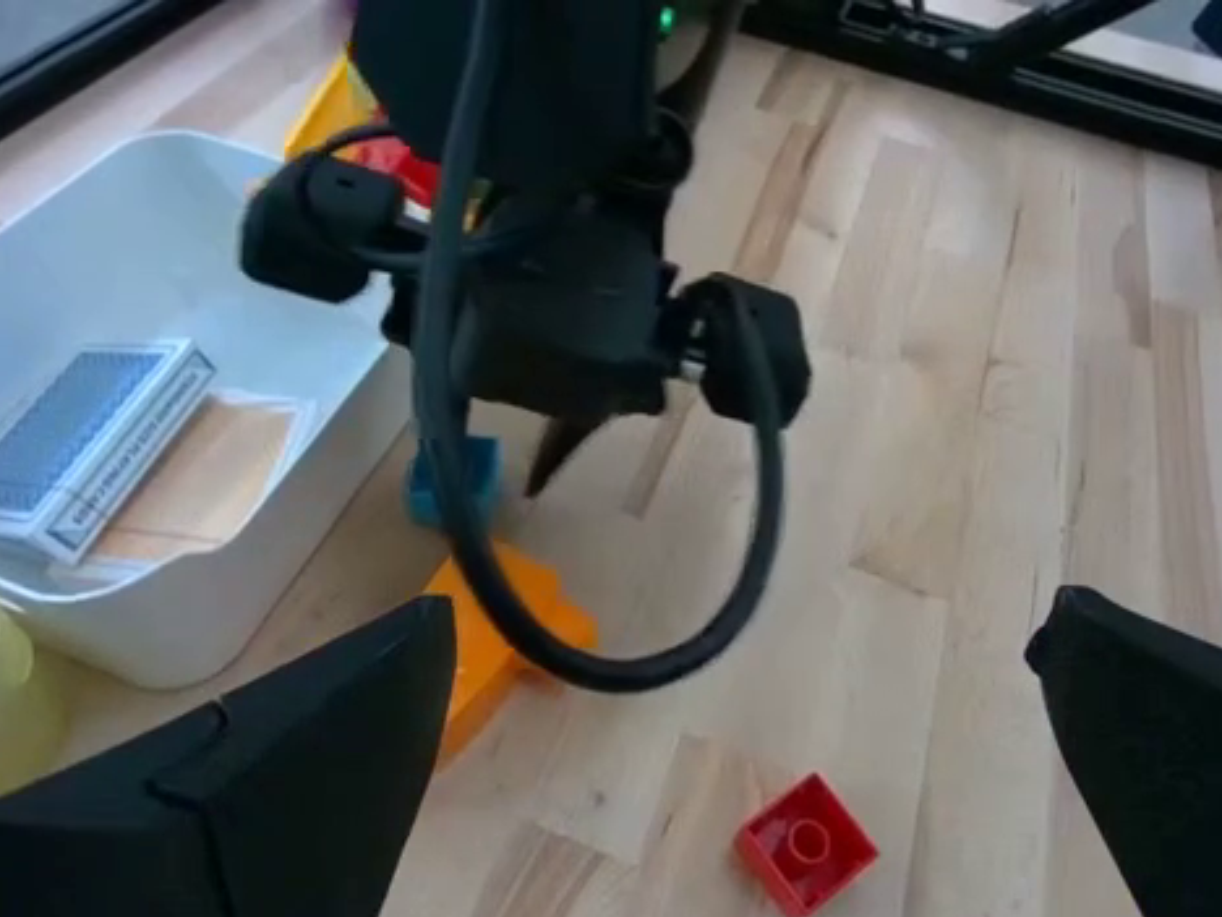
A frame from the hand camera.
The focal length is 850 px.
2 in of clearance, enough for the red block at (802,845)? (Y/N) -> Y.
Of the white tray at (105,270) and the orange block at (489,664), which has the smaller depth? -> The orange block.
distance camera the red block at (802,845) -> 27.4 cm.
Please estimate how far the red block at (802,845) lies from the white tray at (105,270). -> 35.0 cm.
